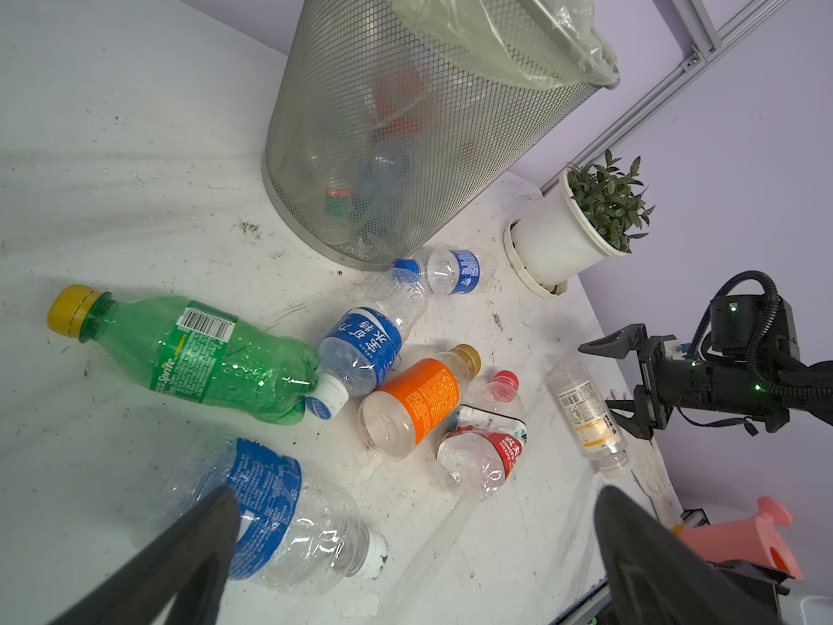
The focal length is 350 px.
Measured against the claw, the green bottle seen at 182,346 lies left.
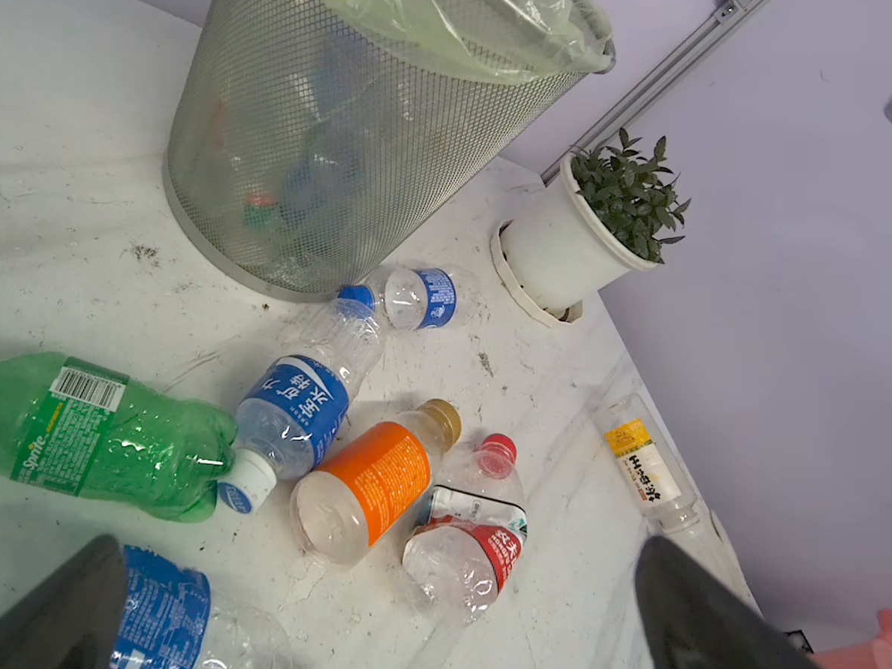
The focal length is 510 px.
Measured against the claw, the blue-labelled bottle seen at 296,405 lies left.
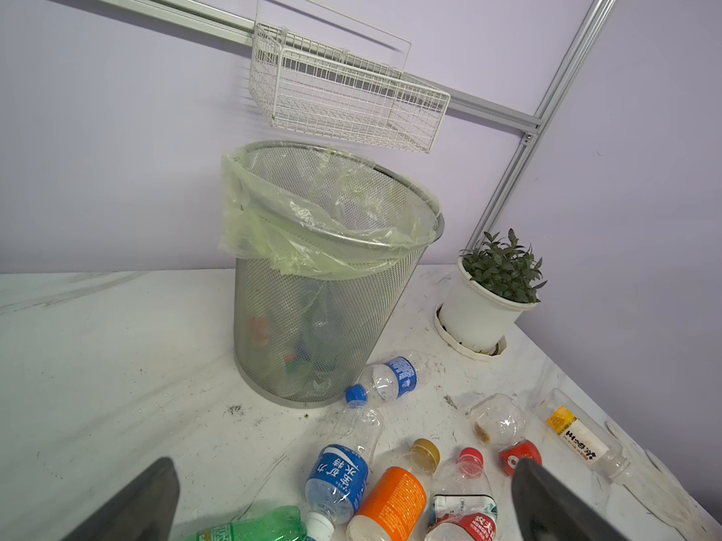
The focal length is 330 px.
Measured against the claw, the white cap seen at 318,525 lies left.
